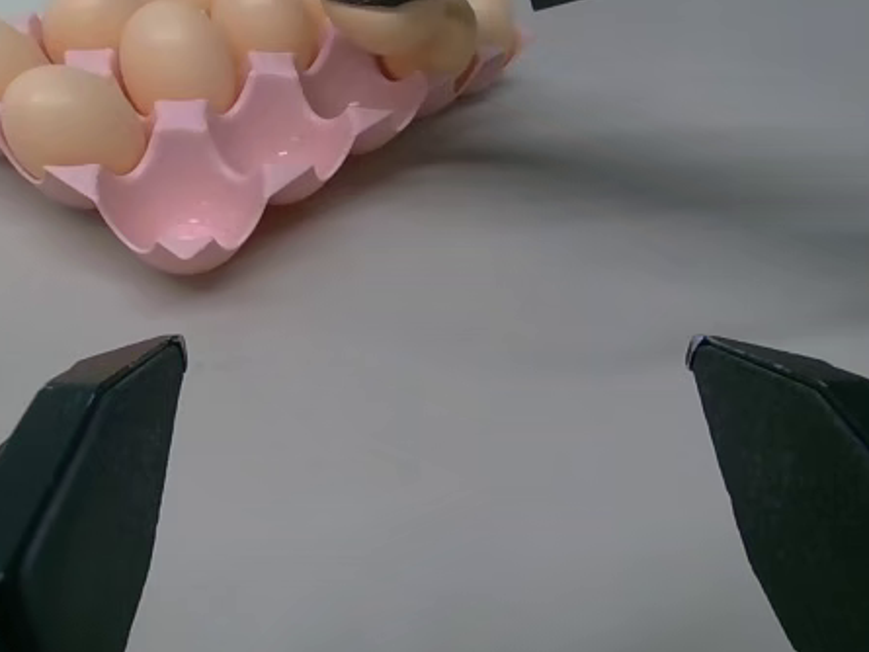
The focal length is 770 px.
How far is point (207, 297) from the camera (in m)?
0.24
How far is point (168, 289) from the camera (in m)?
0.24
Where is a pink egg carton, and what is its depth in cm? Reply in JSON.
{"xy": [184, 211], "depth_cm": 25.0}
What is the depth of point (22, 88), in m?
0.23
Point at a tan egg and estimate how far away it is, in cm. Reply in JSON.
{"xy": [172, 55], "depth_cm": 25.6}
